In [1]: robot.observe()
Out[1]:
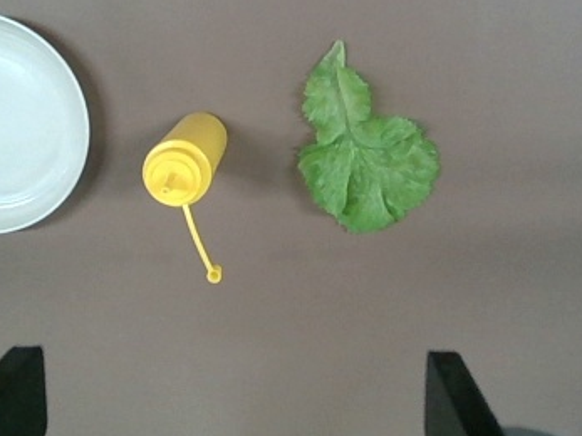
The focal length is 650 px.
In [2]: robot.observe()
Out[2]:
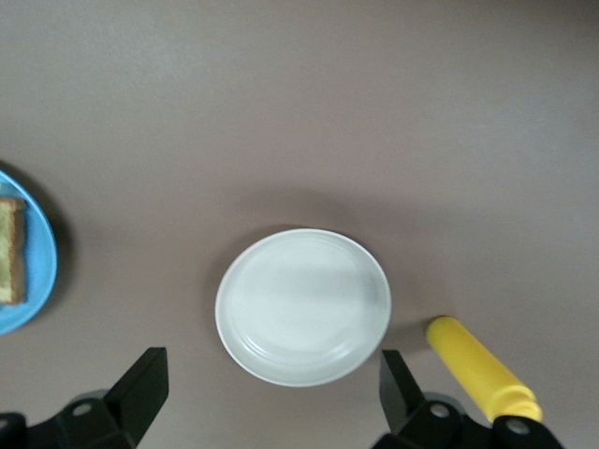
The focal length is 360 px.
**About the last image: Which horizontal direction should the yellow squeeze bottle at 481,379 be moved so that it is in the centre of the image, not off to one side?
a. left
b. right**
a

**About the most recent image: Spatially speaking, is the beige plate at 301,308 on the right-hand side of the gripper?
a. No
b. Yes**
b

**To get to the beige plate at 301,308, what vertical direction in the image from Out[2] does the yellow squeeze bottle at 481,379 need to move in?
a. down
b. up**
b

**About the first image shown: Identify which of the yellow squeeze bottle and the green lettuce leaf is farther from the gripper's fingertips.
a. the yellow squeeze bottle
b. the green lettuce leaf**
b

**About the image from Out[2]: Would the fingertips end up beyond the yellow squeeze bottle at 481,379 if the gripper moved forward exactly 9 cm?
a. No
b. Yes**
a

